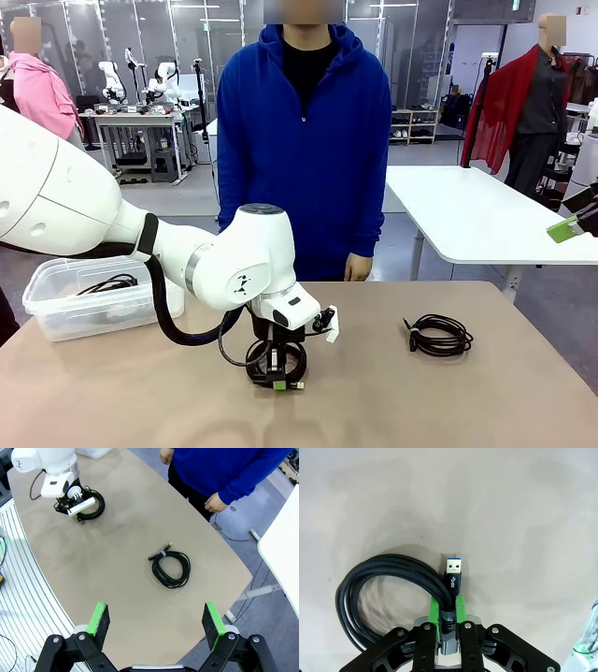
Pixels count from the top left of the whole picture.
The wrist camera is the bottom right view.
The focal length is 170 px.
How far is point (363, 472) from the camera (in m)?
0.122
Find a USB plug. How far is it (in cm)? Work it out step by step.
Location: (453, 570)
Edge pixels: (451, 597), (453, 558)
Apparent size = sqrt((453 - 451)**2 + (597 - 558)**2) = 39 px
Physical size ~ 3.4 cm
Distance from the camera = focal length * physical size / apparent size = 170 * 3.4 / 39 = 14.8 cm
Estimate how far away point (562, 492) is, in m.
0.130
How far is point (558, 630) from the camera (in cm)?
19.0
